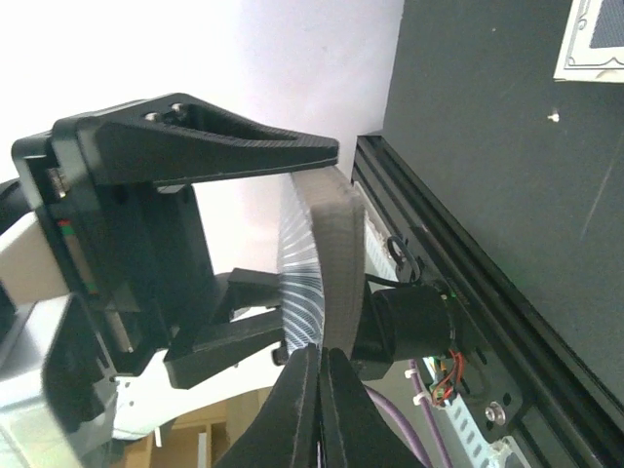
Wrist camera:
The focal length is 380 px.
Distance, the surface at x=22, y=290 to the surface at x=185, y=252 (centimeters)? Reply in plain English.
They're about 7.1 cm apart.
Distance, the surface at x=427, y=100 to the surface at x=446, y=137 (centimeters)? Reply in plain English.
They're about 5.1 cm apart.
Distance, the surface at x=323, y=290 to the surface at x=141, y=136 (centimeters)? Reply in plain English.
They're about 7.1 cm apart.
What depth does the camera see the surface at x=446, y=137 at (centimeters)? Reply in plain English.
That's 34.0 cm.
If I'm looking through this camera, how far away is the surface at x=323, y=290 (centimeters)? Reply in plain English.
Approximately 10.7 cm.
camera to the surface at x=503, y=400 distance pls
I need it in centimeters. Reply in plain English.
27.0 cm.
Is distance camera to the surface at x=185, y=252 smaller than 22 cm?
yes
